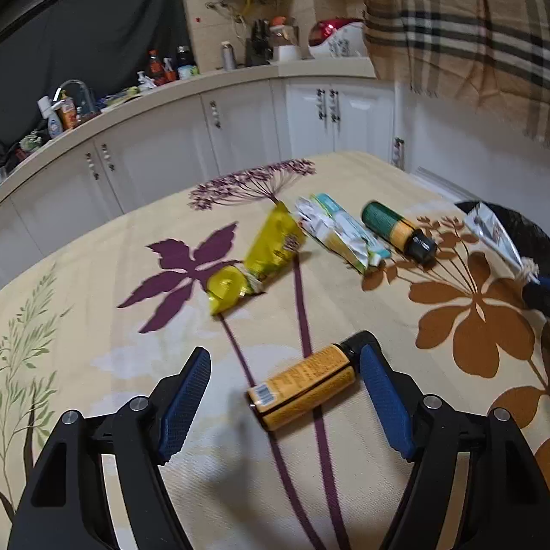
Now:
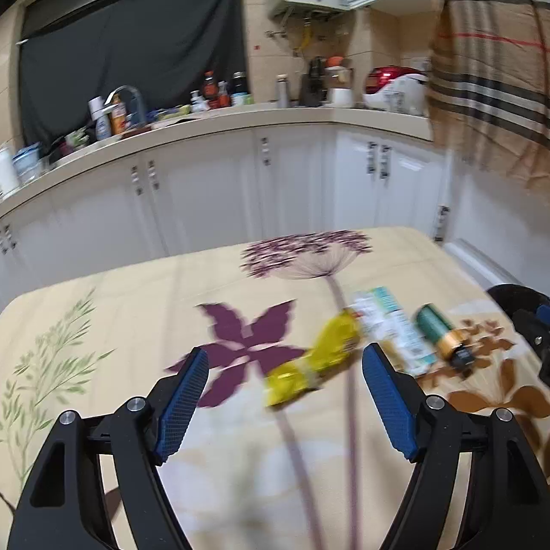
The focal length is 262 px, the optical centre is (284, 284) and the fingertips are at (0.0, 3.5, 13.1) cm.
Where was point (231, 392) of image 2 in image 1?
[176, 311]
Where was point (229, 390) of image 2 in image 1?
[174, 310]
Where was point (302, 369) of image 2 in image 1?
[243, 272]
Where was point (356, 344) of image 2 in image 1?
[301, 244]
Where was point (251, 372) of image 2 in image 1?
[194, 289]
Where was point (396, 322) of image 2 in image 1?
[341, 220]
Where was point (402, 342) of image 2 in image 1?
[349, 237]
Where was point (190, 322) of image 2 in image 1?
[140, 261]
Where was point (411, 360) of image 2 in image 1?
[360, 252]
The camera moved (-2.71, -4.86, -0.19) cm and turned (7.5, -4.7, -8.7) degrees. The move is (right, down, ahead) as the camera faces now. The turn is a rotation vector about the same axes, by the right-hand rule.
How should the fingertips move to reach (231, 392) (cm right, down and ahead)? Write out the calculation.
Same point in image 1: (176, 311)
Lens distortion: too large to triangulate
Depth by eye ≈ 18.2 cm
Right of the camera ≈ -4.0 cm
Down from the camera ≈ 8.1 cm
From the fingertips = (right, down, depth) - fingertips = (-4.0, 8.1, 18.2) - (0.0, 3.5, 13.1) = (-4.0, 4.6, 5.1) cm
Would the fingertips close on that exact spot? no
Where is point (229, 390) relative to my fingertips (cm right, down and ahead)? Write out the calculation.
Same point in image 1: (174, 310)
Lens distortion: too large to triangulate
Depth by eye ≈ 18.3 cm
Right of the camera ≈ -4.2 cm
Down from the camera ≈ 8.0 cm
From the fingertips = (right, down, depth) - fingertips = (-4.2, 8.0, 18.3) - (0.0, 3.5, 13.1) = (-4.2, 4.5, 5.2) cm
Would the fingertips close on that exact spot? no
